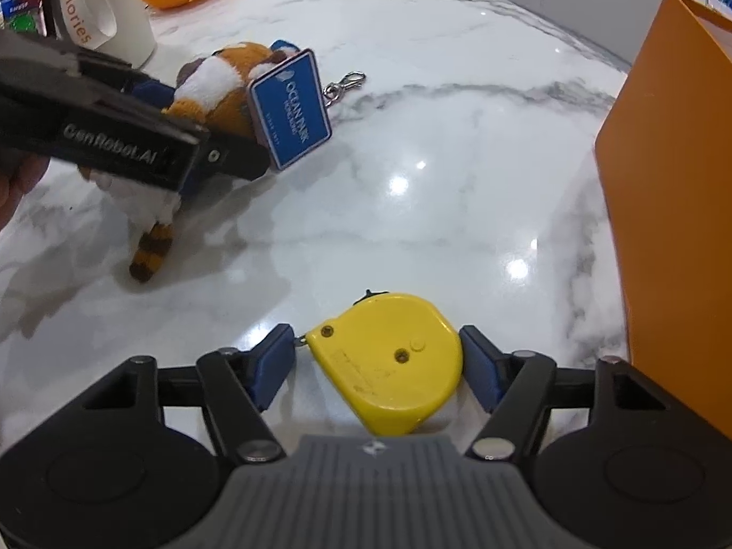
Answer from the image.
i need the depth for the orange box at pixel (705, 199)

About 115 millimetres.

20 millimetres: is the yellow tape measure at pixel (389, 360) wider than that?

Yes.

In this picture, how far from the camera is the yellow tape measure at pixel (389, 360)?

About 126 millimetres.

